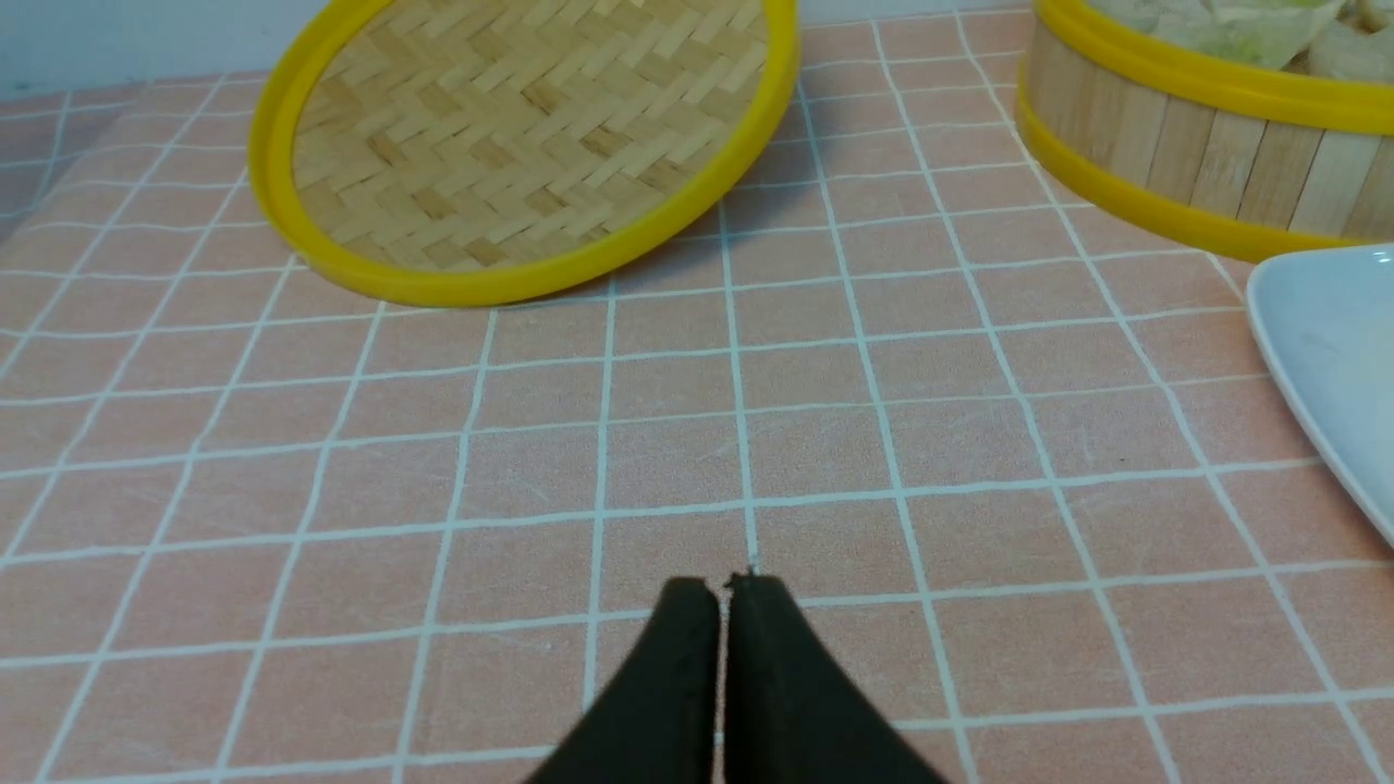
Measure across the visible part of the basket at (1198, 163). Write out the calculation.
Actual size ≈ 7.0 cm
Opposite edges: (1181, 240), (1229, 63)
Apparent size = √((1229 − 1181)² + (240 − 63)²) = 183 px
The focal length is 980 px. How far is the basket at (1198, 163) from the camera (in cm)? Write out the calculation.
Distance = focal length × actual size ÷ apparent size = 980 × 7.0 ÷ 183 = 37.5 cm
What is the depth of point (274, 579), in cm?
29.9
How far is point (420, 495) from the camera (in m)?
0.32
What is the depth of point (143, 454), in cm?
34.3
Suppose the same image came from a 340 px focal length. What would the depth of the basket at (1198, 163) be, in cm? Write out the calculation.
Distance = focal length × actual size ÷ apparent size = 340 × 7.0 ÷ 183 = 13.0 cm
